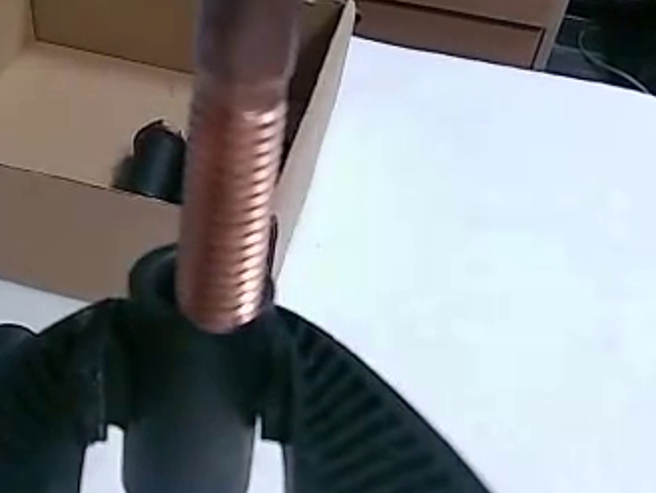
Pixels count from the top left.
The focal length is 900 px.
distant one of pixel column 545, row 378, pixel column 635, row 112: Pixel column 635, row 112.
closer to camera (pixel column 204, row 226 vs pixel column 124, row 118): Pixel column 204, row 226.
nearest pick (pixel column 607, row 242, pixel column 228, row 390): Pixel column 228, row 390.
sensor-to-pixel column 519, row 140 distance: 15.1 inches.
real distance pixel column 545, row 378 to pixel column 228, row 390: 7.4 inches.
